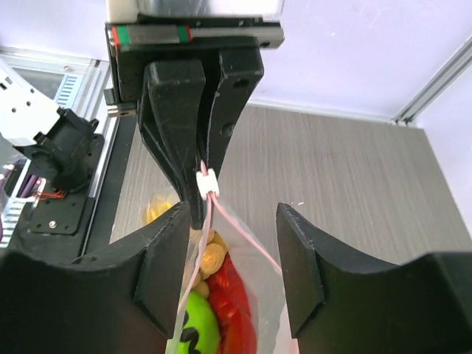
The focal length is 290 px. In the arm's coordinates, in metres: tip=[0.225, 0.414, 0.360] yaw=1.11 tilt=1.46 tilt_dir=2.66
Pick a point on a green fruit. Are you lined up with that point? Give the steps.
Green fruit: pixel (200, 333)
Where the gripper would land if lowered straight down: (199, 283)
Offset right in the image ≈ 0.005 m
Offset up in the image ≈ -0.043 m
Image right, in the arm's axes = (cos(yaw), sin(yaw)) = (cos(1.11), sin(1.11)) = (0.445, 0.896)
Image up, in the arm's axes = (-sin(yaw), cos(yaw)) = (-0.896, 0.445)
Move = offset right × image right + offset up × image up = 0.005 × (0.445, 0.896) + (-0.043) × (-0.896, 0.445) = (0.041, -0.015) m
Goal = tip + move = (0.225, 0.414) + (0.041, -0.015) = (0.266, 0.399) m
Distance to move = √(0.041² + (-0.015)²) = 0.044 m
Lined up (within 0.02 m)? 0.044 ≥ 0.02, so no
